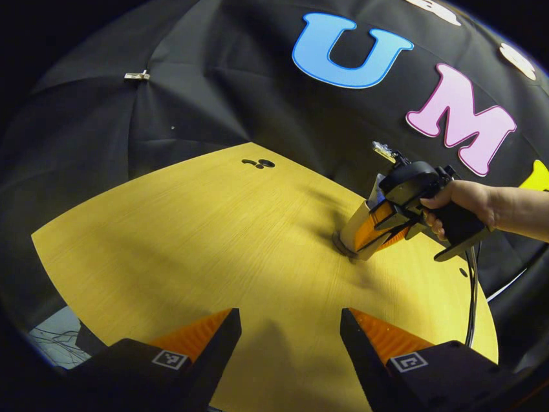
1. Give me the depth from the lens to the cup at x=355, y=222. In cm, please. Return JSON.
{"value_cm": 36.0}
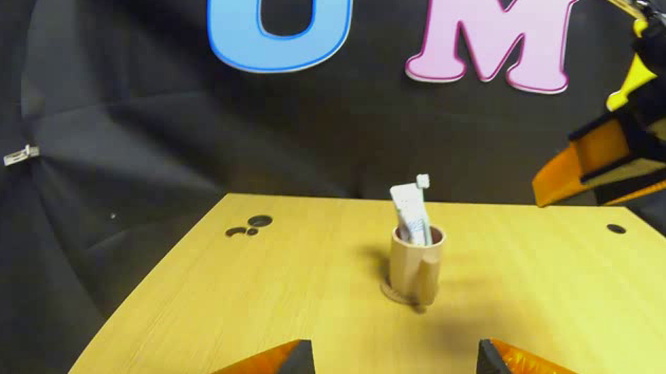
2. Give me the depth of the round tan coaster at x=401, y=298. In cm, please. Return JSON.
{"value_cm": 46.3}
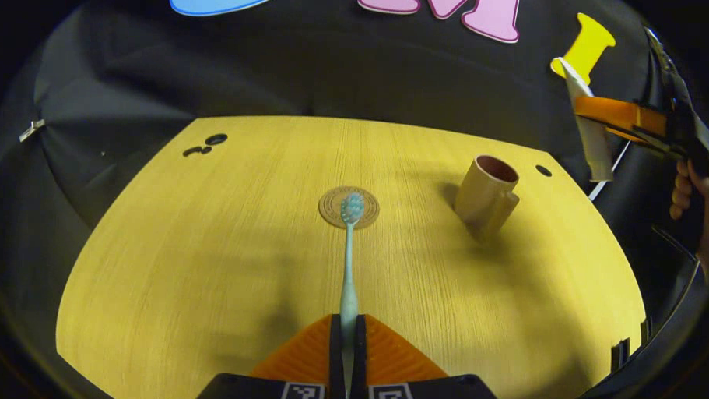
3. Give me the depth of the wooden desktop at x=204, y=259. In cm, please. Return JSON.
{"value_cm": 26.2}
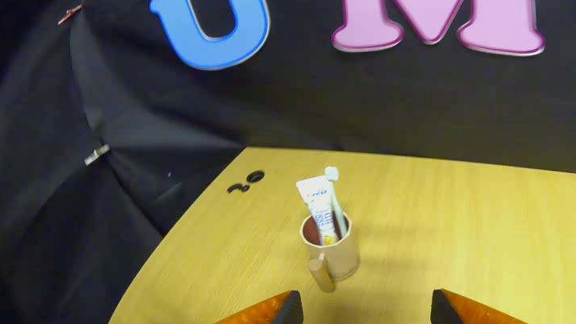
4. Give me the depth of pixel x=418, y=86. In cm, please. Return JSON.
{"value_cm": 41.5}
